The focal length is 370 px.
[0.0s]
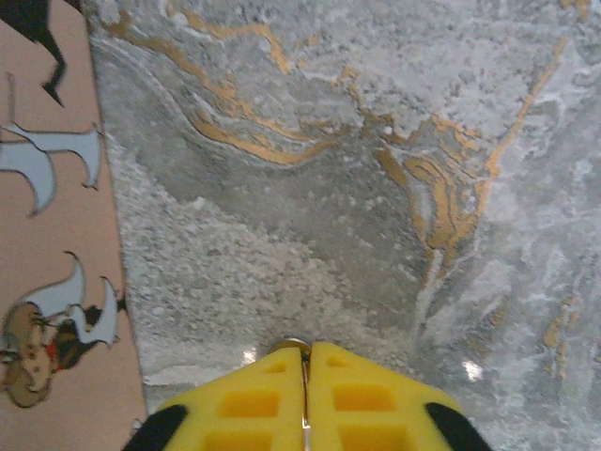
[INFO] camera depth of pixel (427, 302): 3.5 inches.
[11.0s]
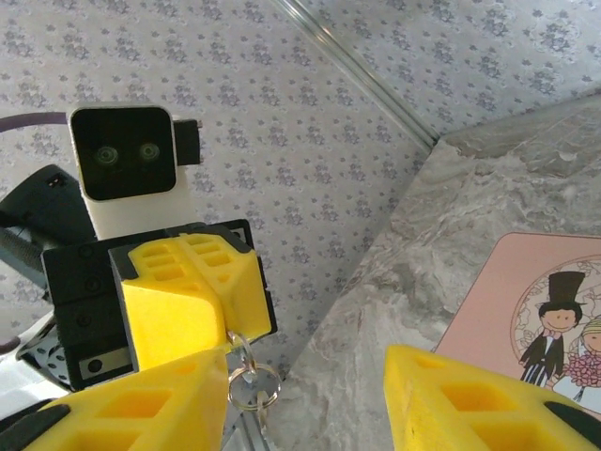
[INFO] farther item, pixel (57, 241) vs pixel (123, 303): Pixel (57, 241).
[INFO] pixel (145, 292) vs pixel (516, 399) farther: Pixel (145, 292).
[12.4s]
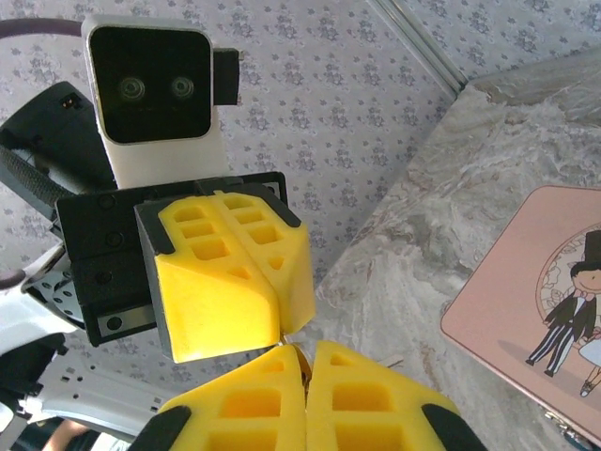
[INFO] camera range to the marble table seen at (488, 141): 23.7 inches.
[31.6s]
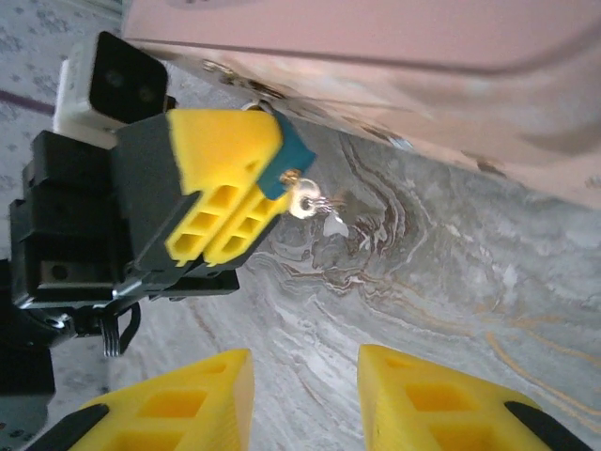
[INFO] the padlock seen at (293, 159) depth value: 5.2 inches.
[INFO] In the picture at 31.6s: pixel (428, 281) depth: 7.1 inches.
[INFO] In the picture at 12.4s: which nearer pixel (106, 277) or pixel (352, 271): Pixel (106, 277).
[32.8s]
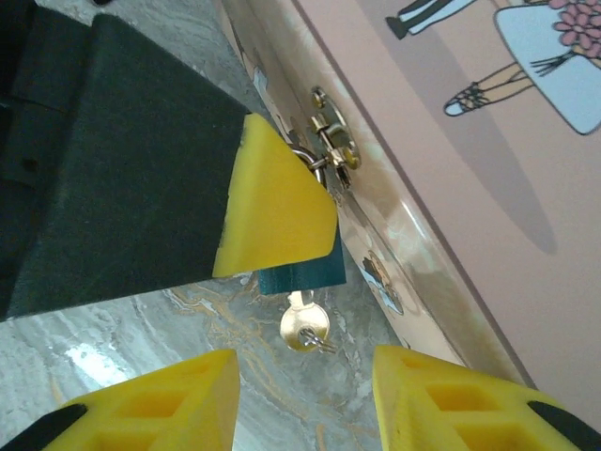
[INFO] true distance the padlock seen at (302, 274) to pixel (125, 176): 2.0 inches.
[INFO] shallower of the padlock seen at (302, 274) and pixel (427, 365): Pixel (427, 365).
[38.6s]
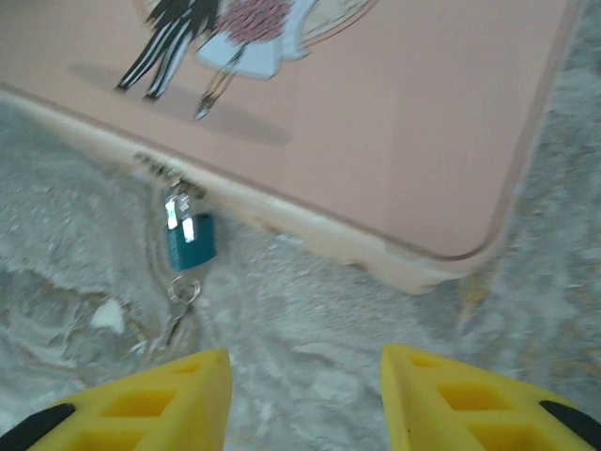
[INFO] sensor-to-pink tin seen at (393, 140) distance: 4.8 inches.
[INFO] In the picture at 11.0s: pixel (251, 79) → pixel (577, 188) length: 24.0 inches.
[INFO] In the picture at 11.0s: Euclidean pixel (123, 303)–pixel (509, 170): 24.0 inches.
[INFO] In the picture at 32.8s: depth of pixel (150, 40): 2.8 inches.
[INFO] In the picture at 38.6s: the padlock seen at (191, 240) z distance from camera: 7.4 inches.
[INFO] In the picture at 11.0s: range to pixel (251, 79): 30.3 inches.
